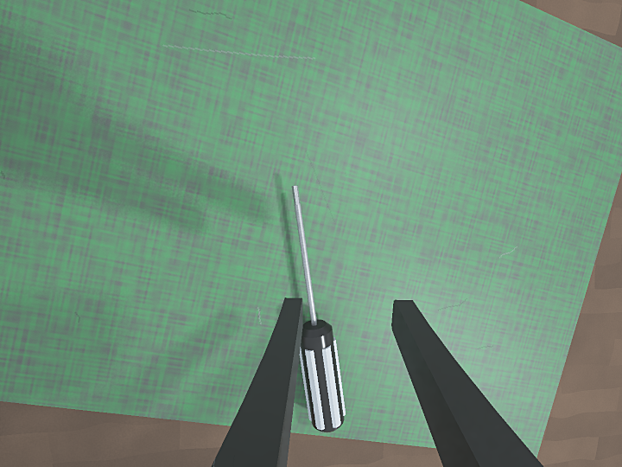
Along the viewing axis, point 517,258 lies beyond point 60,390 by 4cm.
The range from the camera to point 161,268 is 15cm.
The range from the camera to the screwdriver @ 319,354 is 15cm.
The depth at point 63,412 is 15cm.
